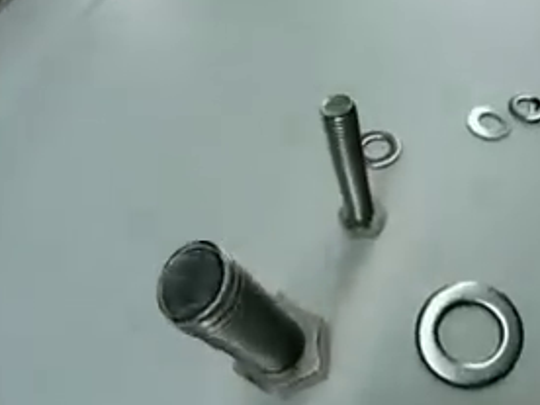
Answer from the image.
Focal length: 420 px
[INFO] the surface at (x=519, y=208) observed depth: 0.137 m.
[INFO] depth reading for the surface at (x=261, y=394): 0.132 m.
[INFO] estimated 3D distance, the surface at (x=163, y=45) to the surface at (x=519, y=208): 0.253 m.
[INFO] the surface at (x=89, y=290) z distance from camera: 0.183 m.
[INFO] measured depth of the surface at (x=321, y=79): 0.205 m.
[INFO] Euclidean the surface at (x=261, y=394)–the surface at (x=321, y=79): 0.150 m.
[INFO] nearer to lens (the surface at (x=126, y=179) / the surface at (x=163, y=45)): The surface at (x=126, y=179).
